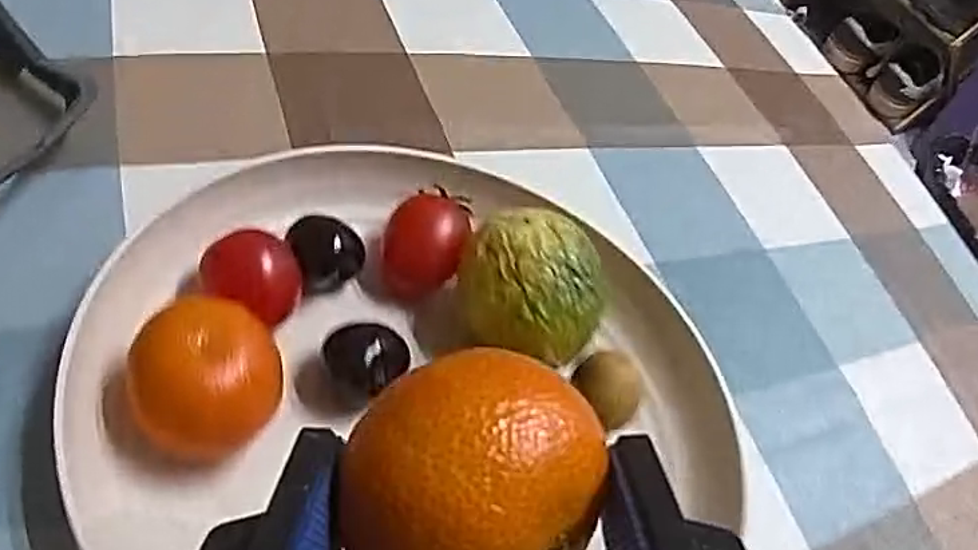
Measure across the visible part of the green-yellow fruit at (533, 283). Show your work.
Physical size ≈ 5.4 cm
Edge pixels: (460, 263), (608, 304)
Size in the image = √((608 - 460)² + (304 - 263)²) = 154 px
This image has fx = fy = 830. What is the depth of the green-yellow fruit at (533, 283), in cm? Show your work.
Depth = focal length · physical size / size in the image = 830 · 5.4 / 154 = 29.1 cm
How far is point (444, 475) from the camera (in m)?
0.11
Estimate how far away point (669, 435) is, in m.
0.30
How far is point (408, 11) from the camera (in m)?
0.45
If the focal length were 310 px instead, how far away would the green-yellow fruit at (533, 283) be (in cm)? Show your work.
Depth = focal length · physical size / size in the image = 310 · 5.4 / 154 = 10.9 cm
